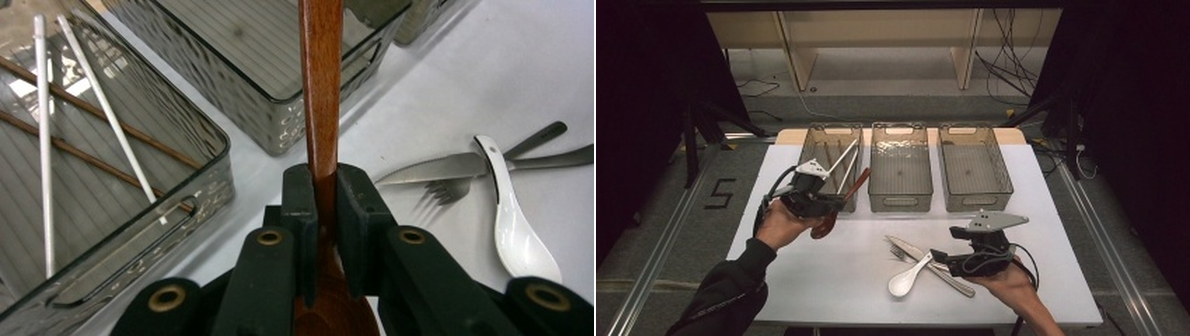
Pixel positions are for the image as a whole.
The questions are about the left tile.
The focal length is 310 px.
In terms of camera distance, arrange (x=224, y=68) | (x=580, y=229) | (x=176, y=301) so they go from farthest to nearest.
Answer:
(x=580, y=229)
(x=224, y=68)
(x=176, y=301)

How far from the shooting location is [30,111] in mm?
248

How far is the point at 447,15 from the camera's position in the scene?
1.160ft

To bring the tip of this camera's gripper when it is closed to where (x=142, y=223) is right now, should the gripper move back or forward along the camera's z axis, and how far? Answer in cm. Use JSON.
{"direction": "forward", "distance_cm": 3.9}

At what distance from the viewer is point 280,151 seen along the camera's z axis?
9.77 inches

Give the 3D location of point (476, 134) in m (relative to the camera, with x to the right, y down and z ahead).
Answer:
(0.170, -0.031, 0.285)

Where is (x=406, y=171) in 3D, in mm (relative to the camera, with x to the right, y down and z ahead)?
(90, 3, 248)

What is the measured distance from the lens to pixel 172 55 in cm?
26.0

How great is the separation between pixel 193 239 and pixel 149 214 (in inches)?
2.99

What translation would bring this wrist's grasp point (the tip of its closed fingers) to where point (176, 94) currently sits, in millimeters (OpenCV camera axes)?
(-84, -53, 74)

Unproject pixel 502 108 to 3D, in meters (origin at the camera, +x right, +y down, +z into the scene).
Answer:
(0.206, -0.060, 0.302)

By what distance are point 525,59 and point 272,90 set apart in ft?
0.942

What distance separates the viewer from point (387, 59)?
31.5 centimetres

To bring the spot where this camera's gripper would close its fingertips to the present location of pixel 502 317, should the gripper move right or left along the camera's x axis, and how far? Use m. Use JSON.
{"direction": "right", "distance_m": 0.022}

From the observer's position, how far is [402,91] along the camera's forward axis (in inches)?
11.78

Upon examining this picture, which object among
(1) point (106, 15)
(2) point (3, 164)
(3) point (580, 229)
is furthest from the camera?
(1) point (106, 15)

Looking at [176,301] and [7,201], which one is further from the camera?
[7,201]

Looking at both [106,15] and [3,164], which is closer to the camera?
[3,164]

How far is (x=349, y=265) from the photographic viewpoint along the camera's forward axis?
0.079m

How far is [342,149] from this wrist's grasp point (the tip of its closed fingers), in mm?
156

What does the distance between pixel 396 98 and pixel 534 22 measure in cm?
22.9

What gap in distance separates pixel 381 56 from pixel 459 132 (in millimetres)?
102

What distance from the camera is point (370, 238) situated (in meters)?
0.072

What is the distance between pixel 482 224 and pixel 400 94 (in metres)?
0.138

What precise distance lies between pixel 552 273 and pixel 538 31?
0.954 feet

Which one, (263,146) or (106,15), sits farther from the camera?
(106,15)

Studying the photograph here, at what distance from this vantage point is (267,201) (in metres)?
0.239
